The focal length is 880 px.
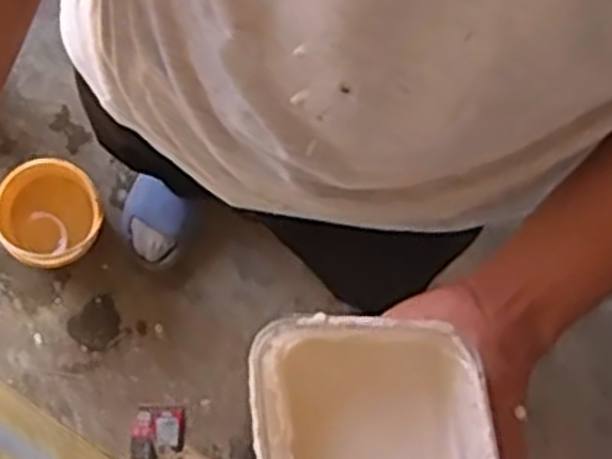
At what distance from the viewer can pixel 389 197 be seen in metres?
0.52

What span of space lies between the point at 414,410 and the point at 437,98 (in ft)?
0.71

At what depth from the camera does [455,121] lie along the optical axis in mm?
410

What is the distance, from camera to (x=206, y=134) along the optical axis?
49.5cm

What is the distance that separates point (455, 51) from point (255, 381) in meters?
0.22

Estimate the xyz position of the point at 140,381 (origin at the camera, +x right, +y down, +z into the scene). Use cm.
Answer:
(-26.8, 24.0, 141.2)

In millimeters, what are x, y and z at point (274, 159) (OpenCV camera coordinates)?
(-19, -38, 480)

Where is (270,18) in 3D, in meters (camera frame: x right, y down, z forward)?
(-0.016, -0.092, 0.384)

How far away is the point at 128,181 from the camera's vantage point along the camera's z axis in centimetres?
145.8

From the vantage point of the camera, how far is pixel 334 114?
1.395 ft

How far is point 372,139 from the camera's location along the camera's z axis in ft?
1.45

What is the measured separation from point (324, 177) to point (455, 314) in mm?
106

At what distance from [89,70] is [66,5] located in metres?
0.05

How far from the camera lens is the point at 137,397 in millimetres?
1408

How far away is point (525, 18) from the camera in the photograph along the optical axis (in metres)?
0.32

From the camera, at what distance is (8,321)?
1.37m
